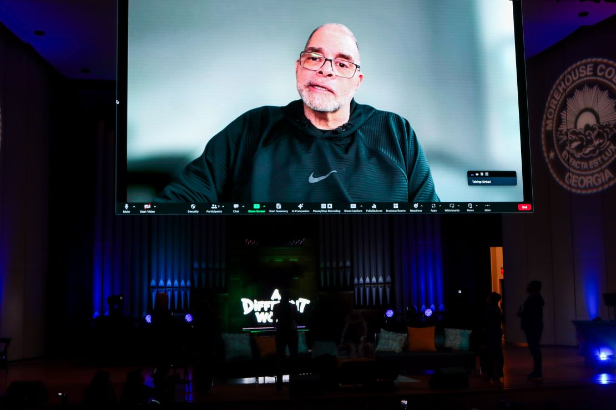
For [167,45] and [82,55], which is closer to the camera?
[167,45]

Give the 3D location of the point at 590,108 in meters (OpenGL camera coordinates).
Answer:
(5.13, 1.76, -11.08)

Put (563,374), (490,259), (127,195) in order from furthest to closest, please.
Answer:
1. (490,259)
2. (563,374)
3. (127,195)

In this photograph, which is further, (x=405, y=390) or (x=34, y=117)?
(x=34, y=117)

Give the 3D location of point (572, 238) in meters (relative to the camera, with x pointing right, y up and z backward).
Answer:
(5.09, -0.65, -11.75)

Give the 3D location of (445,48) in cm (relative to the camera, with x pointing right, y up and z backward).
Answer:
(161, 183, -714)

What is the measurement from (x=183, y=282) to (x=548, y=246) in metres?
7.89

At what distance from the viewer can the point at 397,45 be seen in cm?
710

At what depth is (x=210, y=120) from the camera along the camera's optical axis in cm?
678

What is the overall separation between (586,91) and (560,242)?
295cm

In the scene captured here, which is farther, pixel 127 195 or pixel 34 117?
pixel 34 117

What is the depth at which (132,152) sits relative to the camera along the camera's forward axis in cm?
664

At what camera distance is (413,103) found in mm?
7066

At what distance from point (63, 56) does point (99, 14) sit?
225 centimetres

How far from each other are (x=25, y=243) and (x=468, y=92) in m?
8.59

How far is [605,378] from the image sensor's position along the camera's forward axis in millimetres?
7305

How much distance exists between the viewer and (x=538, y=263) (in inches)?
493

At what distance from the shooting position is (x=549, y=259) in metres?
12.3

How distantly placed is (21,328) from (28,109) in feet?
13.4

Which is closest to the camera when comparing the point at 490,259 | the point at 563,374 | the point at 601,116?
the point at 563,374

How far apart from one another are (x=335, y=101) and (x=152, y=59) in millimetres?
2087

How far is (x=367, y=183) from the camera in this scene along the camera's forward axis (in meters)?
6.82

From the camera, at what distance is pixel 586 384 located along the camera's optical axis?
21.5 ft
